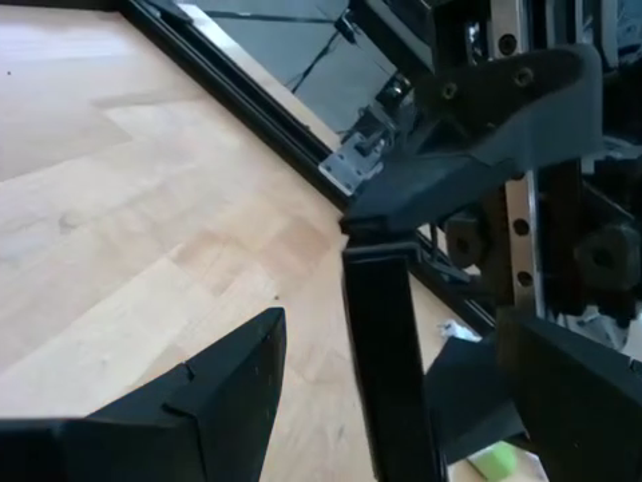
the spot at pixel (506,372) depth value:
98 mm
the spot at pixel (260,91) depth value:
545 mm
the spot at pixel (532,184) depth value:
140 mm
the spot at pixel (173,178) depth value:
369 mm
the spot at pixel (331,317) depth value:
373 mm
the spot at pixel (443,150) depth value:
114 mm
